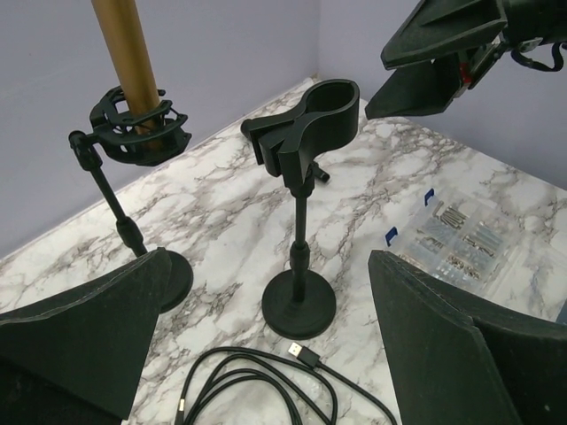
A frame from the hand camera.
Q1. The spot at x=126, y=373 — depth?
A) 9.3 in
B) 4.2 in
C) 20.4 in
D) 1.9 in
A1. B)

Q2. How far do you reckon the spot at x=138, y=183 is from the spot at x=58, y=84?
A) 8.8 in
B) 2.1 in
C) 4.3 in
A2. A)

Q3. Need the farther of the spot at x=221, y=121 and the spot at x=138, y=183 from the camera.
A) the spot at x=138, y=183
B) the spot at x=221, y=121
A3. B)

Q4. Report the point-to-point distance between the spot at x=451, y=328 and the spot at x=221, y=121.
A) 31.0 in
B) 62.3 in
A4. A)

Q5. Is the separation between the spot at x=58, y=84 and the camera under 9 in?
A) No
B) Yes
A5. A)

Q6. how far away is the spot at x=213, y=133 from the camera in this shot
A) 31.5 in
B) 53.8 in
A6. A)

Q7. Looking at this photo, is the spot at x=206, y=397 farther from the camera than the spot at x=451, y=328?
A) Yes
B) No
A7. A)

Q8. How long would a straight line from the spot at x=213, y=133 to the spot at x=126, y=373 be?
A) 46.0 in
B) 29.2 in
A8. B)

